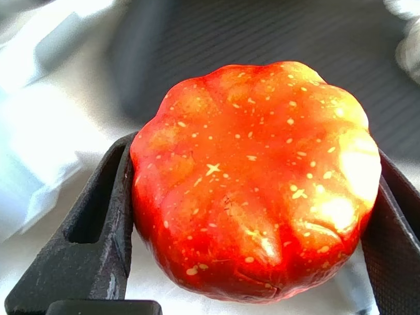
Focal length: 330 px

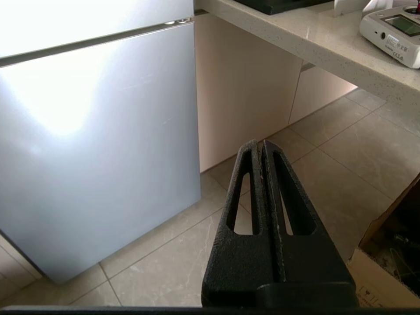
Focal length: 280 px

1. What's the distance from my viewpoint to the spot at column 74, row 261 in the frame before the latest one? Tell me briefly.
Around 74mm.
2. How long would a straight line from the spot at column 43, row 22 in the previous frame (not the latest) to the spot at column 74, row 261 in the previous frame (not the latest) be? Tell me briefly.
376mm or so.
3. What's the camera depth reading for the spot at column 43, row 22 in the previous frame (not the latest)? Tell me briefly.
Estimated at 370mm.
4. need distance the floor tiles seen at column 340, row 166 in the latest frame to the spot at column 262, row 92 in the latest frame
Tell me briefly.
Around 542mm, point to point.
